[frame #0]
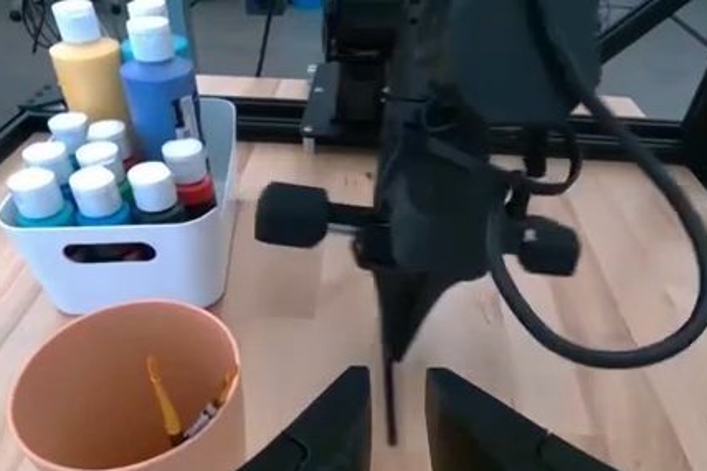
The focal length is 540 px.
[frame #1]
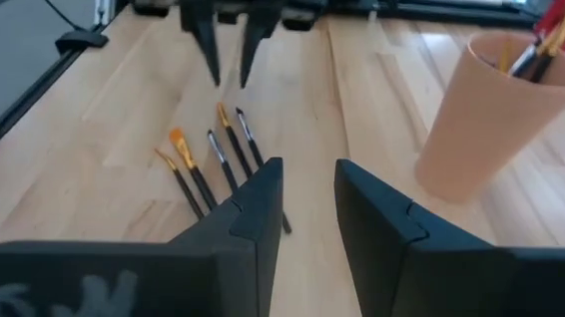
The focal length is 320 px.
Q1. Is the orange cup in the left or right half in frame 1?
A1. right

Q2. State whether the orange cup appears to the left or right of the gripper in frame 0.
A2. left

